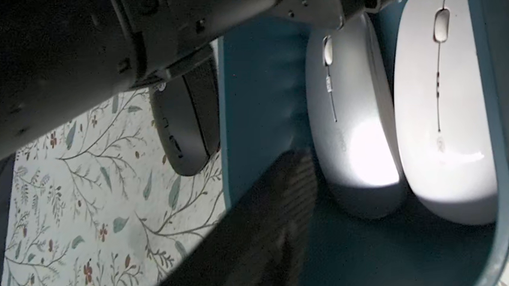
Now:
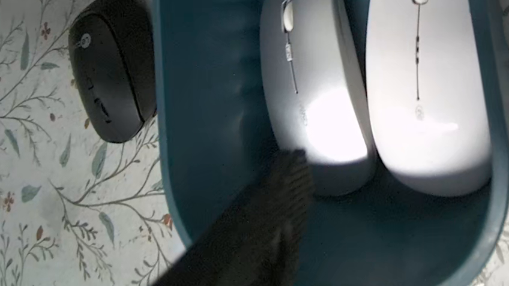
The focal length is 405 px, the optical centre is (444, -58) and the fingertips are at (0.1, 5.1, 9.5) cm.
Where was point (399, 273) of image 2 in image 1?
out of view
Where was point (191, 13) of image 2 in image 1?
[250, 45]
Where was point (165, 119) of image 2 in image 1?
[227, 152]
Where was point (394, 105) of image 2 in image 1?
[419, 137]
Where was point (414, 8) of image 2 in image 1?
[435, 45]
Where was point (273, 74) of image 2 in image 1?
[316, 103]
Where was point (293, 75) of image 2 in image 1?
[332, 105]
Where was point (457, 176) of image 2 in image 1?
[476, 202]
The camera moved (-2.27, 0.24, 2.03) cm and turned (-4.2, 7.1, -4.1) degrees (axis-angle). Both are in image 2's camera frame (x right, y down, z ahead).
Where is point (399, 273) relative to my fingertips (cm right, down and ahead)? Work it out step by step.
Same point in image 1: out of view, so can't triangulate
Depth ≈ 14.8 cm
Right of the camera ≈ -1.6 cm
Down from the camera ≈ 11.3 cm
From the fingertips = (right, down, depth) - fingertips = (-1.6, 11.3, 14.8) - (0.1, 5.1, 9.5) = (-1.7, 6.2, 5.3) cm
Between the fingers? no
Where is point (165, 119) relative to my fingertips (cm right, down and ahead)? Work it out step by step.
Same point in image 1: (227, 152)
Lens distortion: small, but non-square pixels can throw off triangulation
Depth ≈ 18.7 cm
Right of the camera ≈ -12.9 cm
Down from the camera ≈ 7.7 cm
From the fingertips = (right, down, depth) - fingertips = (-12.9, 7.7, 18.7) - (0.1, 5.1, 9.5) = (-13.0, 2.6, 9.2) cm
Between the fingers? no
